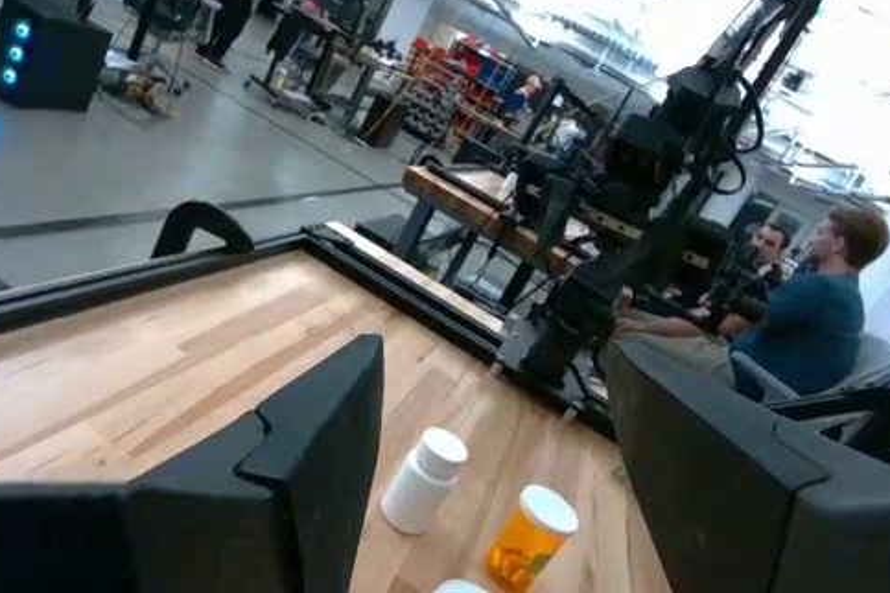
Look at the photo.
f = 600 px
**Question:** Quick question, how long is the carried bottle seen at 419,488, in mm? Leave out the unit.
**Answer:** 81

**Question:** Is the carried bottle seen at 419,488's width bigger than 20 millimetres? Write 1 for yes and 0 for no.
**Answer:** 1

